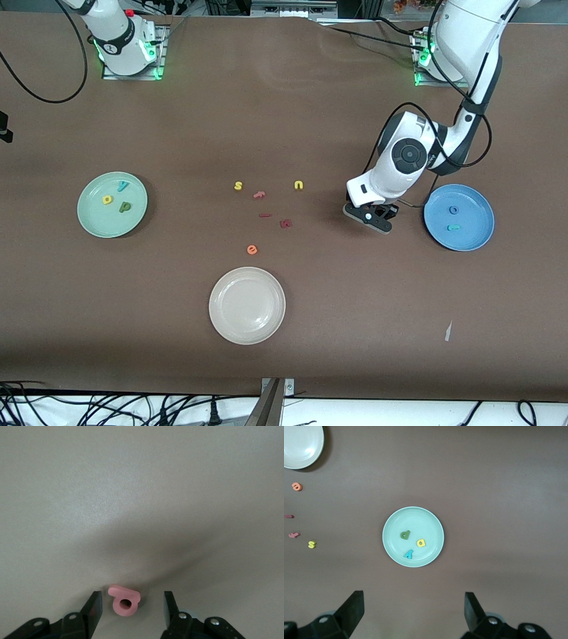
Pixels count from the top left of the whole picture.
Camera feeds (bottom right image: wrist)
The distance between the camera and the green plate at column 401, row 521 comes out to 22.2 in.
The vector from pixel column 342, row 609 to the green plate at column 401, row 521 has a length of 18.0 in.
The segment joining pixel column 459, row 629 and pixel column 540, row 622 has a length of 11.4 in.
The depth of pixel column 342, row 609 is 4.6 in.
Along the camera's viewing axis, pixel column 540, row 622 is 23.9 in out.
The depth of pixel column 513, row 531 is 22.1 in.
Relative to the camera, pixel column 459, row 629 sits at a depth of 24.6 in.
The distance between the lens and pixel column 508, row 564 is 22.8 in.
